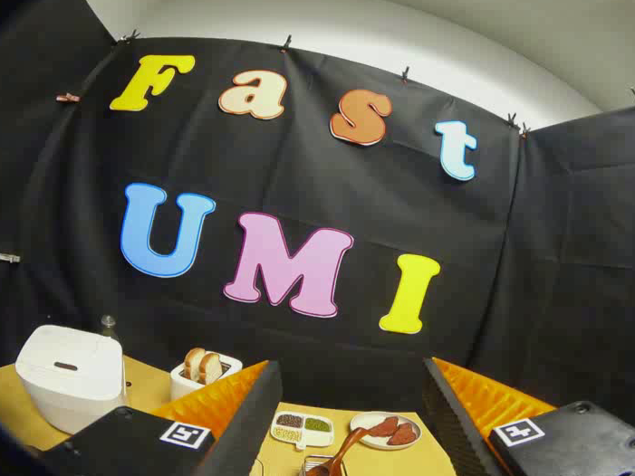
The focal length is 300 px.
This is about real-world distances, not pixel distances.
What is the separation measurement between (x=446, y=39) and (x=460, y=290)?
207.4cm

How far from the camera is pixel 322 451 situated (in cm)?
51.5

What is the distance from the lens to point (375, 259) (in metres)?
0.92

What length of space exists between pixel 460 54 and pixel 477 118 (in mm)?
1148

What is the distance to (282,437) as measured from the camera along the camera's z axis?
546 millimetres

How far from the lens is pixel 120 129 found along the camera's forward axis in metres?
0.83

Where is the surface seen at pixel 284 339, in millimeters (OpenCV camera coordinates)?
(-110, 367, 875)

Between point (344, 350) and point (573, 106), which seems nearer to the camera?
point (344, 350)

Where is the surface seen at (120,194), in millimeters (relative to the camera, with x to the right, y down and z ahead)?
(-693, -167, 841)

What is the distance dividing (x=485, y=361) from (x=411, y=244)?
579 mm

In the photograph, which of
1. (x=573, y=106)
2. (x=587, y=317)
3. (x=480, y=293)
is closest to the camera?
(x=587, y=317)

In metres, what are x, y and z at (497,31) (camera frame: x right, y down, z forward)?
(1.482, -2.055, 1.521)

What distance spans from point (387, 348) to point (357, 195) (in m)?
0.60

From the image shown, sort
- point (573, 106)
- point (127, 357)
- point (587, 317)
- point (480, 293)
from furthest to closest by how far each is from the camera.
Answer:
1. point (573, 106)
2. point (480, 293)
3. point (127, 357)
4. point (587, 317)

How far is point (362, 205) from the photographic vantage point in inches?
36.99

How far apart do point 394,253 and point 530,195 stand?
2.104 ft

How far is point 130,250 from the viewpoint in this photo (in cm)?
84.1

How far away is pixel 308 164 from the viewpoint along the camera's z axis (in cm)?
93.7

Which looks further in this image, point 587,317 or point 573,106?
point 573,106

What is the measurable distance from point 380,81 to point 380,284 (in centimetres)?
91.0

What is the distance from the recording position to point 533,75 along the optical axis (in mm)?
1691

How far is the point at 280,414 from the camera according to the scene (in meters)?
0.66
